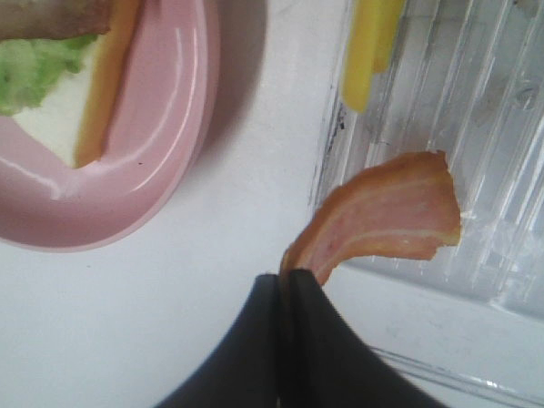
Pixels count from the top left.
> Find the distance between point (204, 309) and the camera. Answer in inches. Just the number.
10.2
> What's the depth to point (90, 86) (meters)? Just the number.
0.194
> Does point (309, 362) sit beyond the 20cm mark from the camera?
nope
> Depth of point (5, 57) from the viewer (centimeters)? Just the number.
19.5
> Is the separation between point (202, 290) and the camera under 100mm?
nope
